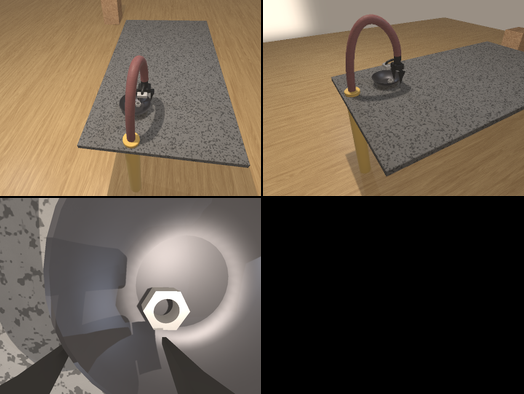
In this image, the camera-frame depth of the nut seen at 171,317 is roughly 11 cm.
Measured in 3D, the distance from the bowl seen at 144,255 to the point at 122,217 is 3 cm.
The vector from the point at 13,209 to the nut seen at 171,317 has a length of 16 cm.
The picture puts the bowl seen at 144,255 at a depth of 11 cm.
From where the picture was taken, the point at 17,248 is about 11 cm away.
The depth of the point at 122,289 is 12 cm.
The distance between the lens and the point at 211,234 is 11 cm.
